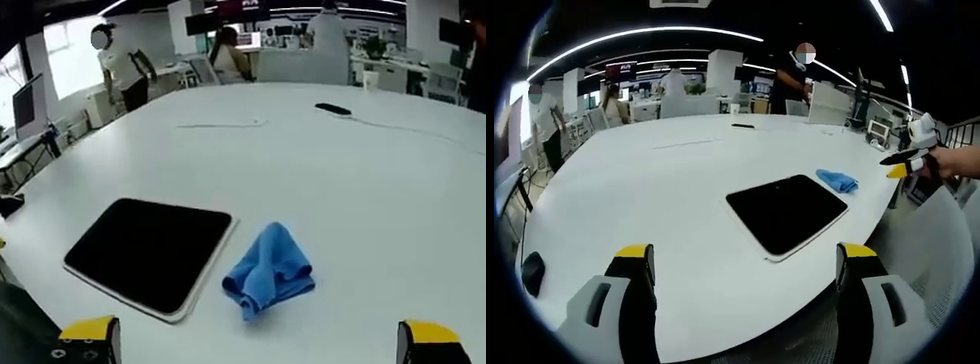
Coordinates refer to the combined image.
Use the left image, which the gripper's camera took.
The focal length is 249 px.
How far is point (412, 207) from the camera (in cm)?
29.4
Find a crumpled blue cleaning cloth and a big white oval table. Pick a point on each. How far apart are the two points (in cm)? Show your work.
Crumpled blue cleaning cloth: at (268, 270), depth ≈ 22.8 cm
Big white oval table: at (421, 220), depth ≈ 27.2 cm
Difference across the image ≈ 21.9 cm
Depth difference = 27.2 - 22.8 = 4.4 cm
Straight-line distance = √(difference across the image² + depth difference²) = √(21.9² + 4.4²) = 22.3 cm
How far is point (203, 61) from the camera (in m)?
1.85
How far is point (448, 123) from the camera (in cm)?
57.8
